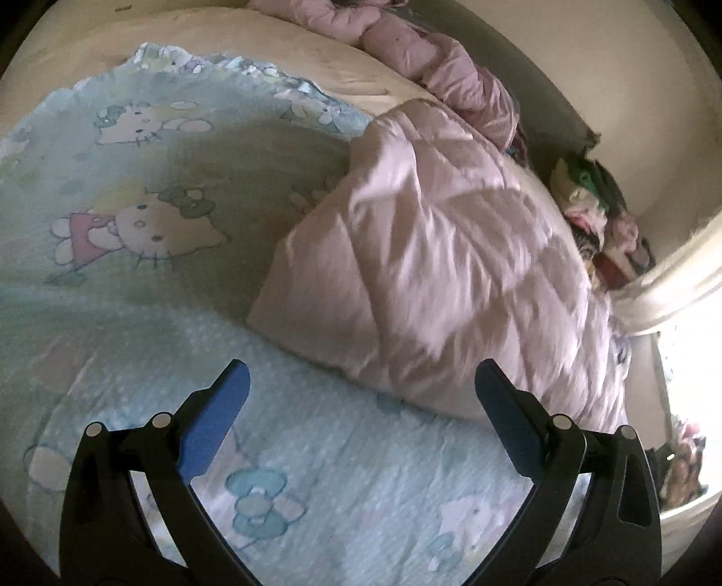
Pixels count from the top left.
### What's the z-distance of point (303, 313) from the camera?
Roughly 12cm

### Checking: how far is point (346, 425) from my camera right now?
Roughly 14cm

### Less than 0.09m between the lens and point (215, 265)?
Nope

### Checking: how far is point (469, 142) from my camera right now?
Roughly 24cm

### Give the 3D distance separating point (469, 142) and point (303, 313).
Roughly 24cm

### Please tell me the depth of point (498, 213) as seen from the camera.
Roughly 19cm

